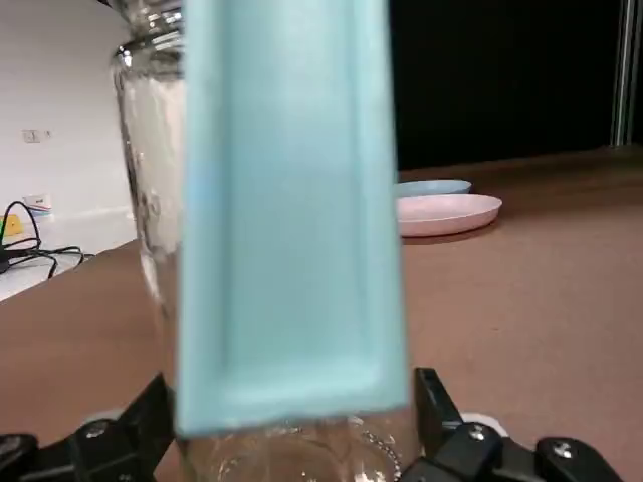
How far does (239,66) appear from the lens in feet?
0.272

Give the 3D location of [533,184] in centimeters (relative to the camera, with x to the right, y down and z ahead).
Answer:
(38.0, -11.2, 69.8)

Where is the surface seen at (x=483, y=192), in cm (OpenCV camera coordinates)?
(28.4, -9.6, 68.7)

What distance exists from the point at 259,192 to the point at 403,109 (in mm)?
1177

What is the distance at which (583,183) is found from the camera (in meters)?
0.658

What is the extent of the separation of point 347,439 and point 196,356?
0.062 metres

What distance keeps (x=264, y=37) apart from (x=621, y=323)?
0.817 feet

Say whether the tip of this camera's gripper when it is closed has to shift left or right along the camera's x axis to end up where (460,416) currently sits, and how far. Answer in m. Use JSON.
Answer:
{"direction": "right", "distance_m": 0.046}

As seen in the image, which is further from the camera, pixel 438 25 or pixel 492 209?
pixel 438 25

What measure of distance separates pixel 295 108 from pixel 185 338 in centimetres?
5.5

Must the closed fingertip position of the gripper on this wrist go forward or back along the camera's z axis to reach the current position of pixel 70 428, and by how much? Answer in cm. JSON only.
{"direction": "forward", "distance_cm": 4.1}

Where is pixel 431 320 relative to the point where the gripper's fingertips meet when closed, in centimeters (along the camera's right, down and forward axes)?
(8.0, -0.1, 10.4)

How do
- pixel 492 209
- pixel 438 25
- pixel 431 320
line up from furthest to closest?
pixel 438 25
pixel 492 209
pixel 431 320

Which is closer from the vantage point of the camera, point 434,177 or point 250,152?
point 250,152

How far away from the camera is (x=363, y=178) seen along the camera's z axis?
83 millimetres

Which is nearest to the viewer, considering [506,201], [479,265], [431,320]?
[431,320]

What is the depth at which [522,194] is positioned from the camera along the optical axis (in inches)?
24.86

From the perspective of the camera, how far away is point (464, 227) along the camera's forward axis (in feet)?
1.473

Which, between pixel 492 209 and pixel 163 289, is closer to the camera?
pixel 163 289

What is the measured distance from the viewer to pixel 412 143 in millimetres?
1188

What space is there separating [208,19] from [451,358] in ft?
0.643

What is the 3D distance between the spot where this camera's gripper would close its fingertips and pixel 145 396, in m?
0.060

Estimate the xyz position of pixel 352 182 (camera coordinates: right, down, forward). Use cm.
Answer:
(0.6, -1.4, 8.3)

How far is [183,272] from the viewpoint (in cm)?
8.2

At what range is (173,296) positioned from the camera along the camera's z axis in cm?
9.5

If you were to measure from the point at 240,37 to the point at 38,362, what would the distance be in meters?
0.293

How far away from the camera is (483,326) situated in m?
0.242
